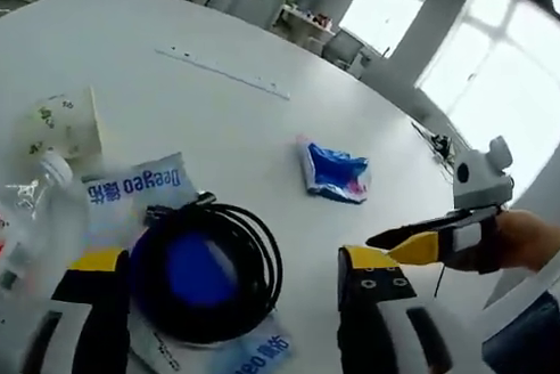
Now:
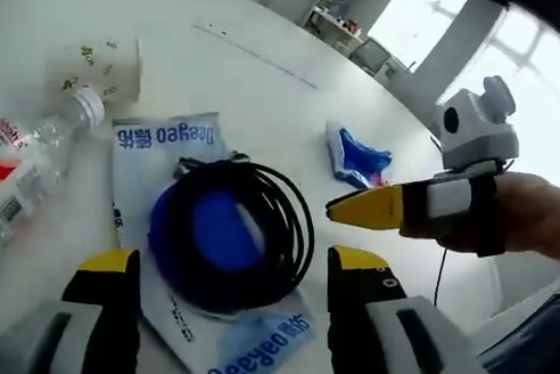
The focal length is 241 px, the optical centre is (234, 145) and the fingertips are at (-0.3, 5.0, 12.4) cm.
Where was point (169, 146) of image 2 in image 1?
[136, 195]
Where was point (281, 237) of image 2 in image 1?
[253, 267]
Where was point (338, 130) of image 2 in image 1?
[307, 146]
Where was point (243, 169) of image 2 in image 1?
[210, 210]
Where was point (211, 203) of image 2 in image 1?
[183, 245]
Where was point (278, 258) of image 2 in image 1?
[251, 286]
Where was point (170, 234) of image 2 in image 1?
[146, 281]
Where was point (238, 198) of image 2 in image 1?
[208, 237]
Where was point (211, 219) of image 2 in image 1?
[184, 260]
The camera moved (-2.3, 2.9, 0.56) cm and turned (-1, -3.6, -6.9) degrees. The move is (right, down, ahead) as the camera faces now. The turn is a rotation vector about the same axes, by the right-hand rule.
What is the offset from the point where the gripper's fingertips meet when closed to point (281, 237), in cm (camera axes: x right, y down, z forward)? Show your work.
Match in image 1: (253, 267)
Lens distortion: too large to triangulate
Depth ≈ 17.7 cm
Right of the camera ≈ 3.7 cm
Down from the camera ≈ 7.2 cm
Offset = (right, down, depth) - fingertips = (3.7, 7.2, 17.7) - (-0.3, 5.0, 12.4) = (4.0, 2.2, 5.3) cm
Between the fingers? no
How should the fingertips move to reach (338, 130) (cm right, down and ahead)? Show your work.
Match in image 1: (307, 146)
Lens distortion: small
Without the rotation = (307, 146) rotated by (1, 3.6, 6.9) degrees = (323, 152)
Parallax in y = 152 - 130 = 22 px
Pixels from centre = 152 - 145 = 7 px
Depth = (focal length · move down - pixels from centre · move ahead) / parallax = (241 · 2.9 - 7 · 0.56) / 22 = (698.9 - 3.92) / 22 = 694.98 / 22 = 31.6 cm
Right of the camera ≈ 14.6 cm
Down from the camera ≈ -2.1 cm
Offset = (right, down, depth) - fingertips = (14.6, -2.1, 31.6) - (-0.3, 5.0, 12.4) = (14.9, -7.1, 19.2) cm
Between the fingers? no
